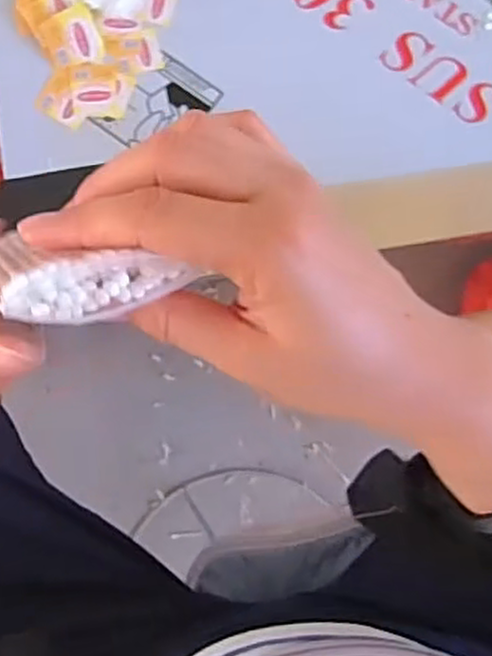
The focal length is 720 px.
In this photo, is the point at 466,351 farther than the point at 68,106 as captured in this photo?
No

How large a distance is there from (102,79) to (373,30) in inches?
9.83

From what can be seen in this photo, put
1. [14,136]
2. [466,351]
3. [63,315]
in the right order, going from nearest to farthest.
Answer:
[63,315]
[466,351]
[14,136]

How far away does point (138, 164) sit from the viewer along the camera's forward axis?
23.4 centimetres

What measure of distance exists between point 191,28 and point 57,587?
0.48 m

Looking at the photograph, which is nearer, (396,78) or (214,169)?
(214,169)

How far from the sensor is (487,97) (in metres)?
0.66

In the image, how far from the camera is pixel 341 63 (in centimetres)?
65.4

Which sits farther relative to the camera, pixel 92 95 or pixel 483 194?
pixel 483 194

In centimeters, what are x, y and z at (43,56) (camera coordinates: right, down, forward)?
(-17.6, -23.5, 59.4)

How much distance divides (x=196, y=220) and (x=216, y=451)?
87.1 cm

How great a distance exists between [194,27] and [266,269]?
0.48 meters

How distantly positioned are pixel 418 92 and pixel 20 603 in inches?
21.12

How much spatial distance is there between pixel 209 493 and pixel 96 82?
635mm

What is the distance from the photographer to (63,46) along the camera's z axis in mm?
595

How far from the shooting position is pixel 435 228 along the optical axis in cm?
69.4

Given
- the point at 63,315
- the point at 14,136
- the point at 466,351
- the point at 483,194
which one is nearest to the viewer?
the point at 63,315

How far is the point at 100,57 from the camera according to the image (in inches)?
23.79

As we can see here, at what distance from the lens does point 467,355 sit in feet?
0.86

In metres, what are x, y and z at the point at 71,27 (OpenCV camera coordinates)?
(-0.151, -0.261, 0.594)

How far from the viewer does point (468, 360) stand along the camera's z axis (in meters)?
0.26

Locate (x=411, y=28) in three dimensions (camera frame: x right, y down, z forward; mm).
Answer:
(152, -275, 652)

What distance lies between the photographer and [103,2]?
598mm
